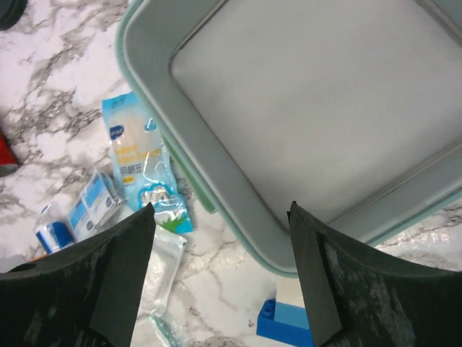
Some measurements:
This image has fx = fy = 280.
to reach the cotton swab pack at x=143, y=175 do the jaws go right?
no

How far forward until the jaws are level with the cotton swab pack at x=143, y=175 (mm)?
Still 123 mm.

